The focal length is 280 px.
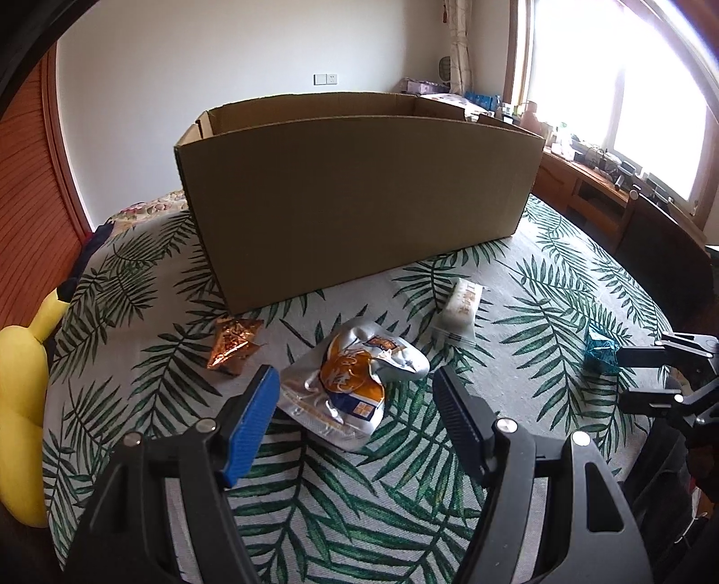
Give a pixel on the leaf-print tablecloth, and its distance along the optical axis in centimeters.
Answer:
(562, 288), 22.0 centimeters

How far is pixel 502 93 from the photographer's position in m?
1.30

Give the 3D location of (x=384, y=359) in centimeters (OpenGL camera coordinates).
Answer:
(1.5, -3.3, -14.7)

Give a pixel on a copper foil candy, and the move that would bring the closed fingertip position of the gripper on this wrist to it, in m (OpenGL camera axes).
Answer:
[234,344], offset (-0.069, 0.009, -0.011)

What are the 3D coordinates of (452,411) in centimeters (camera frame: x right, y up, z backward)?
(3.4, -4.1, -9.0)

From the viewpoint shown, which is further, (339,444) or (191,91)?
(191,91)

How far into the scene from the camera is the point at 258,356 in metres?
0.16

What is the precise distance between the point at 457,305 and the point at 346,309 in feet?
0.25

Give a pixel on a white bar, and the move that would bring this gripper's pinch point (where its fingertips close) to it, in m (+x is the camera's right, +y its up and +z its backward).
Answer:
[459,310], offset (0.068, 0.027, -0.046)

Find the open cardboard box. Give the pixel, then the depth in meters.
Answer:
[360,189], 0.156 meters

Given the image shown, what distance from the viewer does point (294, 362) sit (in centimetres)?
16.0

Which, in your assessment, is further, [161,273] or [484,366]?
[161,273]

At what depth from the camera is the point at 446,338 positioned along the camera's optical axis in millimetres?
172

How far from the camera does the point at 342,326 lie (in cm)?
17.8

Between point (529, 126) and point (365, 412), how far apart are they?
70.56 inches

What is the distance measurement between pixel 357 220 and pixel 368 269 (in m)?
0.05

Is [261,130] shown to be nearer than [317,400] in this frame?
Yes

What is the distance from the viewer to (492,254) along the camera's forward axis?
249 millimetres

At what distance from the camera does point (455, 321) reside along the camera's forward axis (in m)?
0.17

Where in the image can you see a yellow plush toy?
(23,404)

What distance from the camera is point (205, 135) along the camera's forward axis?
0.635ft

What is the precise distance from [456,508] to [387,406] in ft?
0.23
